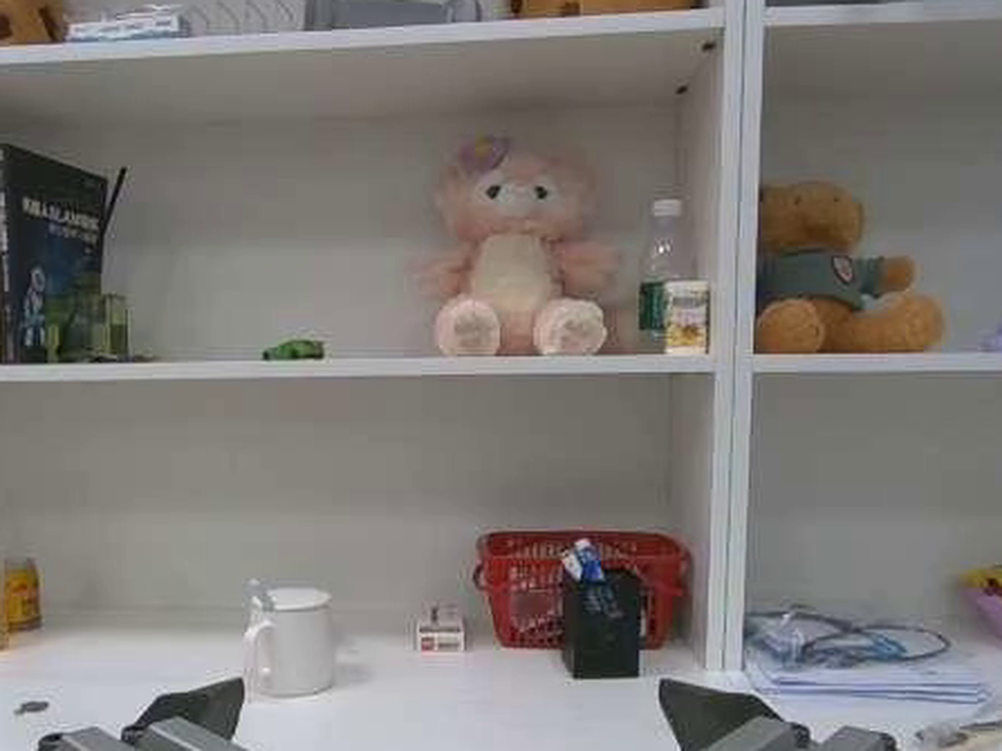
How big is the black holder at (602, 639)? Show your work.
Real size ≈ 10.4 cm
Edges: (602, 583), (602, 678)
Size in pixels = 678 − 583 = 95 px
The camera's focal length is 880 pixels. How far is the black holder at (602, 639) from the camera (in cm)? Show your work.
Distance = focal length × real size ÷ size in pixels = 880 × 10.4 ÷ 95 = 96.3 cm
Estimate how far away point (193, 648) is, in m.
1.082
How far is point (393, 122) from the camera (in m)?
1.152
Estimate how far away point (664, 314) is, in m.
1.003
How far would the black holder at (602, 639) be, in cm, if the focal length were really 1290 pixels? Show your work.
Distance = focal length × real size ÷ size in pixels = 1290 × 10.4 ÷ 95 = 141.2 cm
